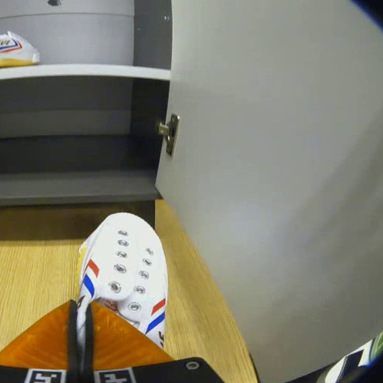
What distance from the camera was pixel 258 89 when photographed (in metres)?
0.191

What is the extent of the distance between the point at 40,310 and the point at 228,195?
0.933 feet

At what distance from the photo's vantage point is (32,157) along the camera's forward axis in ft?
1.268

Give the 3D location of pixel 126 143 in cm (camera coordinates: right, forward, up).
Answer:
(-13.9, 53.5, 12.3)

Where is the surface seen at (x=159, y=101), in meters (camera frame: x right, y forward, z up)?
(-0.038, 0.369, 0.159)

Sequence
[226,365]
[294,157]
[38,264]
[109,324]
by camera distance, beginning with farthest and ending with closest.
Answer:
1. [38,264]
2. [226,365]
3. [294,157]
4. [109,324]

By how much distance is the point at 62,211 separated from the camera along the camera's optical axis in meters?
0.444

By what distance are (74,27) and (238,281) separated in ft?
1.981

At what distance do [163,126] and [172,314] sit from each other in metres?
0.295

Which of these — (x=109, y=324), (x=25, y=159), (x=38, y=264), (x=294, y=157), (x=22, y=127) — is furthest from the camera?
(x=22, y=127)

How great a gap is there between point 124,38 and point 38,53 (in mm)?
214

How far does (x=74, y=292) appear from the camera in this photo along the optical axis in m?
0.299

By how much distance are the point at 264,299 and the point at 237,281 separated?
4.0cm

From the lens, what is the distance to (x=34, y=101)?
0.443 meters

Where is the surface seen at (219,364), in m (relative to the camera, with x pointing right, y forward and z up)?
(0.072, 0.265, -0.254)

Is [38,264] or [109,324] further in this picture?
[38,264]

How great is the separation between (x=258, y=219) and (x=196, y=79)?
0.579 ft

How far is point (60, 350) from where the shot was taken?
74mm

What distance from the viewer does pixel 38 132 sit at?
486mm

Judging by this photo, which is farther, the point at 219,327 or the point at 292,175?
the point at 219,327

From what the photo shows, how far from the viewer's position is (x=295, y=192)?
0.589 ft

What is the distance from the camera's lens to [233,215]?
9.55 inches

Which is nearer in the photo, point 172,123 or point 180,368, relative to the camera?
point 180,368
